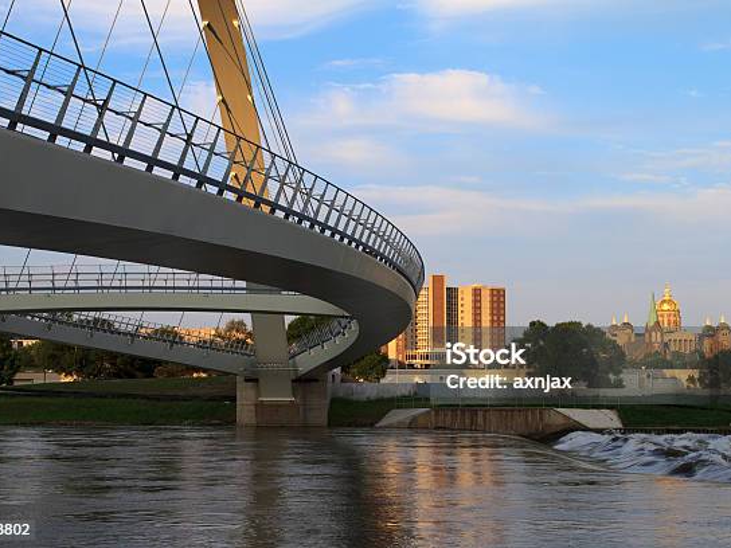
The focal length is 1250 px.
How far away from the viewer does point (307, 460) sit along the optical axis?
3858 centimetres

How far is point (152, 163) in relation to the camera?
2453 centimetres

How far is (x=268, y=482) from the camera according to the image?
94.2ft

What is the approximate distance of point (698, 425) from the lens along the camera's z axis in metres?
69.0

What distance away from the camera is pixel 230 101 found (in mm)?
48150

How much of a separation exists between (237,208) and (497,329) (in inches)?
2044

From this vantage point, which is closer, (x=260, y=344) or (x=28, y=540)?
(x=28, y=540)

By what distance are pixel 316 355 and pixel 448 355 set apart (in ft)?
37.1

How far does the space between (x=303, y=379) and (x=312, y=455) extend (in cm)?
3690

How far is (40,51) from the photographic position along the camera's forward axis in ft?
68.3

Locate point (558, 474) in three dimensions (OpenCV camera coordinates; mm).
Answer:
(4963, 5171, 32257)

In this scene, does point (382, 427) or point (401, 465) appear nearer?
point (401, 465)

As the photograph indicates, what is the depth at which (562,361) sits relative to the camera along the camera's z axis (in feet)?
254

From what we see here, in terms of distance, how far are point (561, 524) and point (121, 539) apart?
6852 mm

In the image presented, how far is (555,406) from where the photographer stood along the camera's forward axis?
7427 centimetres

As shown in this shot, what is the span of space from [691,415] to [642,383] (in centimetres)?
629

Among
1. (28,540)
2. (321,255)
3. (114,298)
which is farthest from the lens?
(114,298)

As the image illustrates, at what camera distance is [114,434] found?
6200cm

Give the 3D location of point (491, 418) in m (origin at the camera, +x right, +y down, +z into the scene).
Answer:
(6.88, 7.91, 68.62)

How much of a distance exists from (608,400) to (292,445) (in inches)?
1195

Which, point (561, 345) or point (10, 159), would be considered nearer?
point (10, 159)

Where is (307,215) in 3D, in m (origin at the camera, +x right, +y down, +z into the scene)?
(-1.53, -1.53, 32.77)

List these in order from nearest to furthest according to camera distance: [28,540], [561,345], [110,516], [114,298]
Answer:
1. [28,540]
2. [110,516]
3. [114,298]
4. [561,345]
